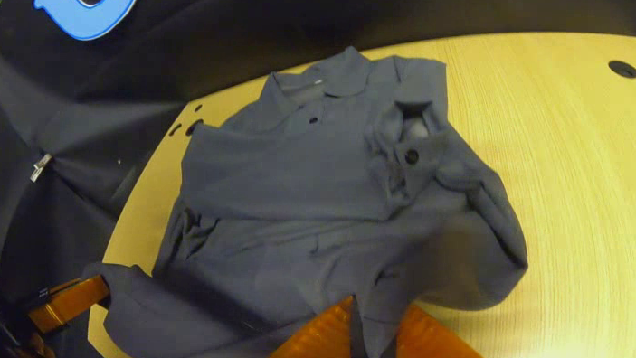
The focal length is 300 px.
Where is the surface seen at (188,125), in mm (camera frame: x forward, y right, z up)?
(677, -334, 151)

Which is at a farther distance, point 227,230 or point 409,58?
point 409,58

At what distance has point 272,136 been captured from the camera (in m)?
0.441

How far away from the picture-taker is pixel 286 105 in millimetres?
497

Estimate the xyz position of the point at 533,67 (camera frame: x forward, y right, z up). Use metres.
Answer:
(0.315, 0.313, 0.194)

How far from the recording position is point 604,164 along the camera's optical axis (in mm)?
192

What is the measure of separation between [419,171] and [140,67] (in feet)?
2.234

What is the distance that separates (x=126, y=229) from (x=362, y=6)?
2.224 ft

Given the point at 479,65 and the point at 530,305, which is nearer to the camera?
the point at 530,305

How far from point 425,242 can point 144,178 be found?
67.7 centimetres

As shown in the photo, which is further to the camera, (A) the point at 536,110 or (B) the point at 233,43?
(B) the point at 233,43

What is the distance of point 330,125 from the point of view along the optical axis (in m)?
0.409

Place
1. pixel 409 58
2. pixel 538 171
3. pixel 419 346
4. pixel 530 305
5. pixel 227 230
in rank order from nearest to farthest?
pixel 419 346, pixel 530 305, pixel 538 171, pixel 227 230, pixel 409 58

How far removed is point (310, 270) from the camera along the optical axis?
27.3cm

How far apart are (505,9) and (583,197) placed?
0.370m

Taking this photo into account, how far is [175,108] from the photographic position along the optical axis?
2.488 ft

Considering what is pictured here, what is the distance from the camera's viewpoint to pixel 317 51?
518mm

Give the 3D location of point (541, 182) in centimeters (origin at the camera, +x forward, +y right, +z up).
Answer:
(22.6, 22.0, -0.4)

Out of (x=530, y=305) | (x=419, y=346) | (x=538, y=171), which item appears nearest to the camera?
(x=419, y=346)

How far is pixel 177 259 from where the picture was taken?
36.1 centimetres

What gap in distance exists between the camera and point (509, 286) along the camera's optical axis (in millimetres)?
183

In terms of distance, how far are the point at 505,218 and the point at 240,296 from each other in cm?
28.2

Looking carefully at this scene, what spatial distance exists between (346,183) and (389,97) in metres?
0.178
